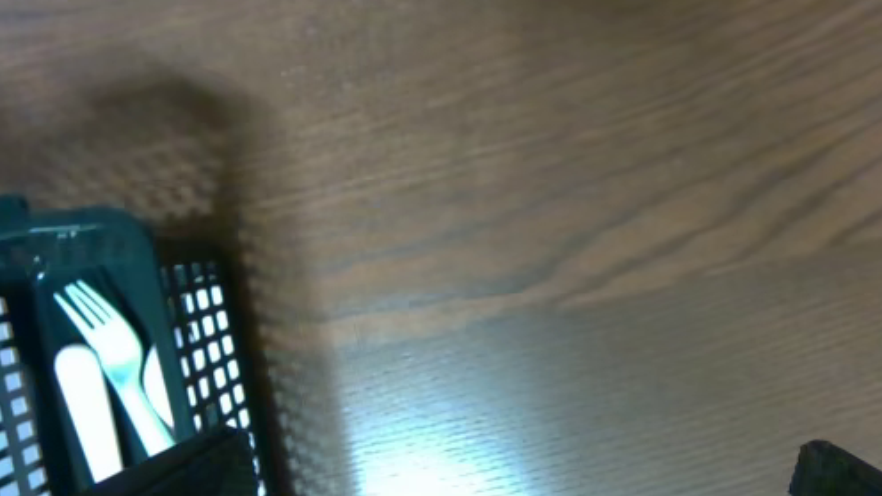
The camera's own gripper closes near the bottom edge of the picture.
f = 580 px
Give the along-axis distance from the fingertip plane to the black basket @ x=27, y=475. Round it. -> 13 centimeters
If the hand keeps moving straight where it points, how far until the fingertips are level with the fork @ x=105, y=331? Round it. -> 18 centimeters
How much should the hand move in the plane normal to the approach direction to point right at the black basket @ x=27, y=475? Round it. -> Left 24 centimeters, then down 13 centimeters
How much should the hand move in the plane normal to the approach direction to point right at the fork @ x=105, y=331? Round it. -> Left 21 centimeters, then down 8 centimeters
